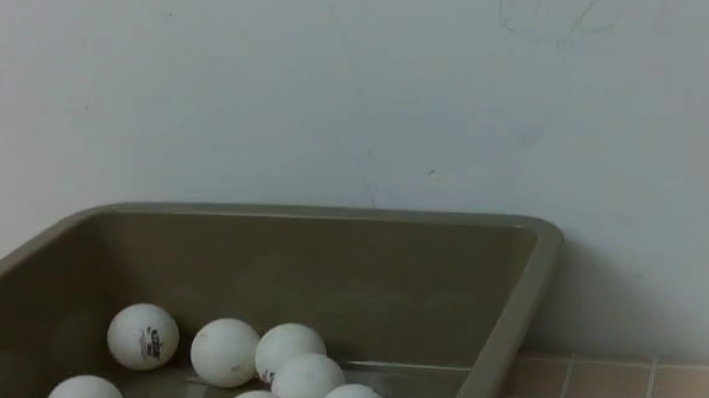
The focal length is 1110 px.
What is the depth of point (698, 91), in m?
0.574
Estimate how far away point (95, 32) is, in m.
0.647
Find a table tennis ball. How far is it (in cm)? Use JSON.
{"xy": [145, 334], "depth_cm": 65.1}
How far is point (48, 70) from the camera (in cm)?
66.7
